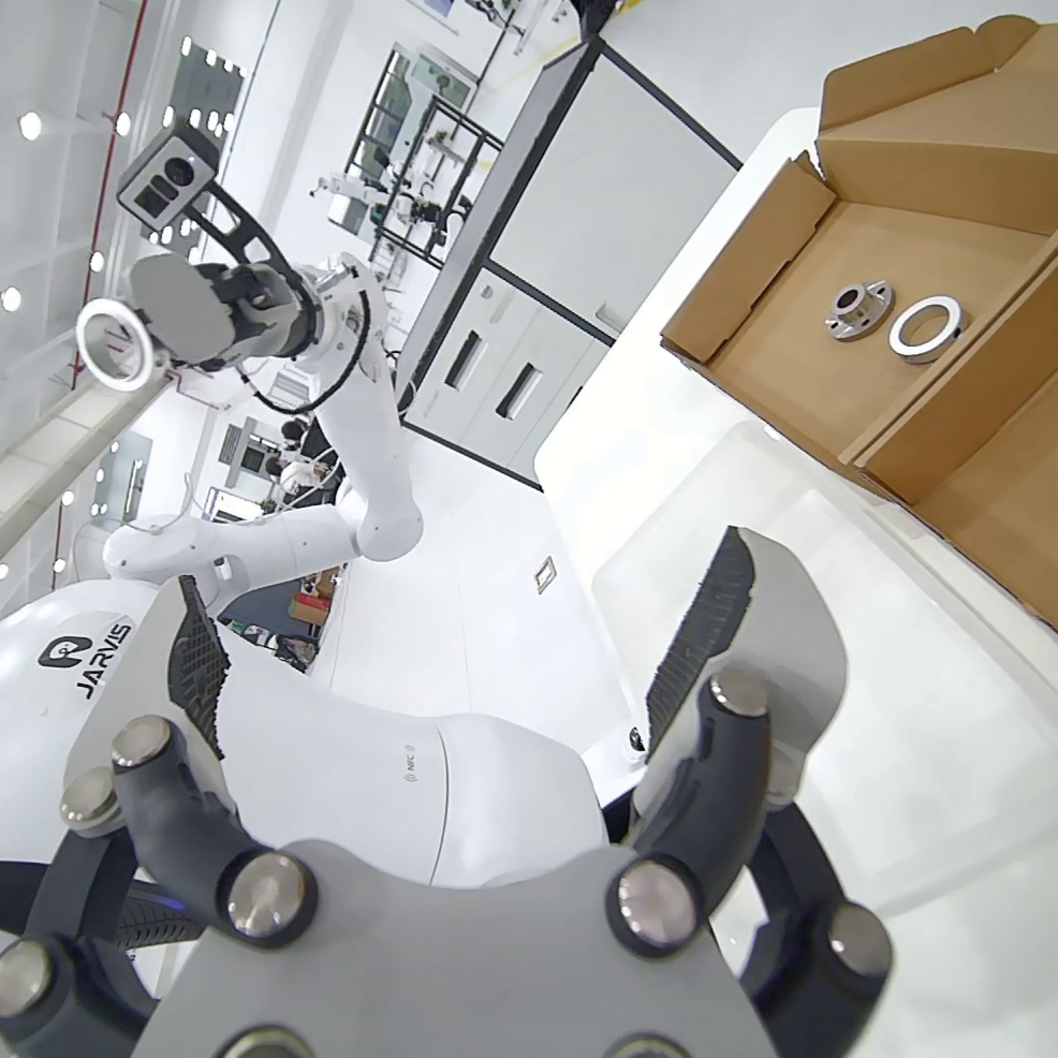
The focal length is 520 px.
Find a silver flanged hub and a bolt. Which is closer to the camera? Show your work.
Silver flanged hub: pixel (863, 305), depth ≈ 41.3 cm
Bolt: pixel (18, 978), depth ≈ 5.7 cm
Compare the depths: 5.7 < 41.3
Answer: bolt
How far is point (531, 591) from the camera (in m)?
2.431
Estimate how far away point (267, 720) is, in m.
0.452
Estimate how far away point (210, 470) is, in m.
5.773
